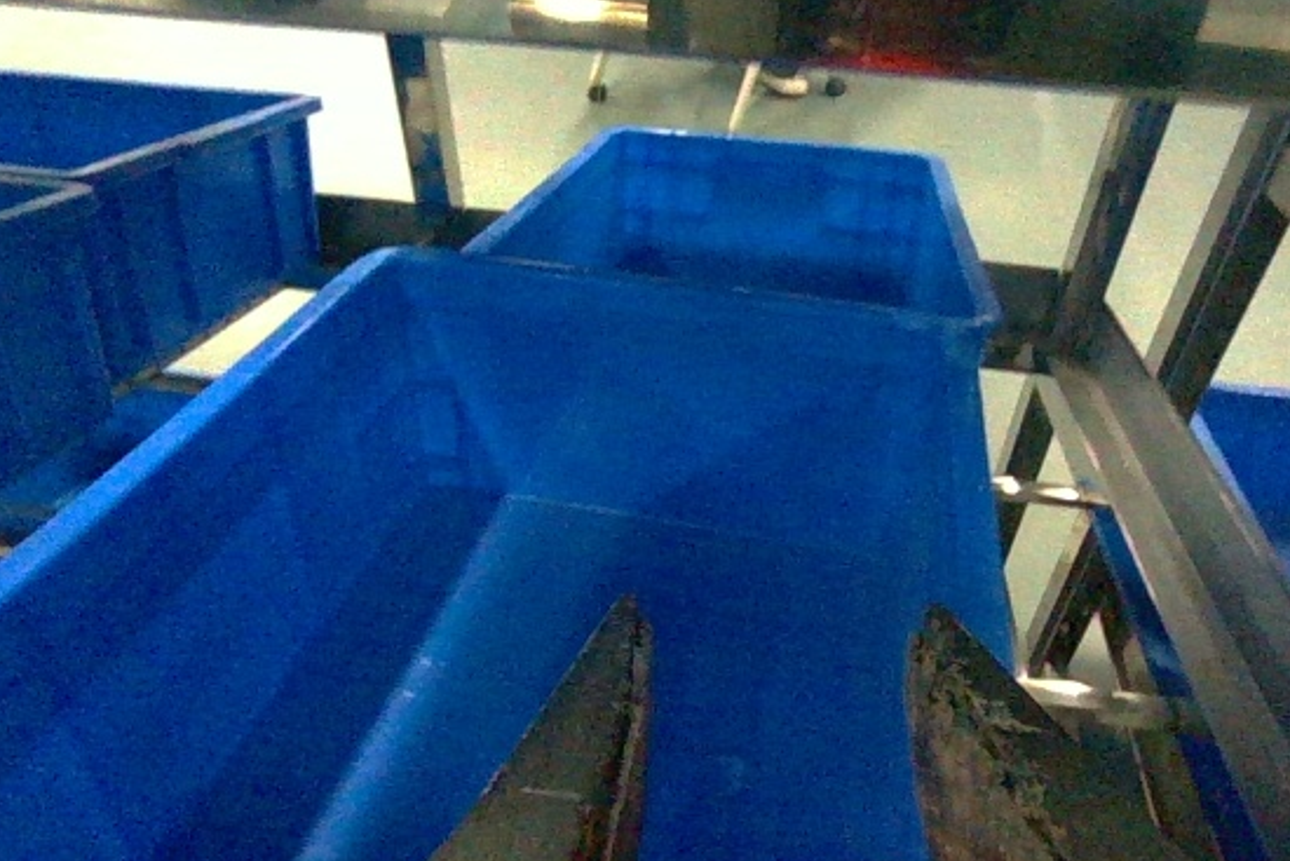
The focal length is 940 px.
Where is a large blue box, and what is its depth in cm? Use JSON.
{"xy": [15, 374], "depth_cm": 60.3}
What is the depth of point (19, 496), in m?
0.674
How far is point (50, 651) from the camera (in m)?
0.311
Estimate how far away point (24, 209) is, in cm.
58.5
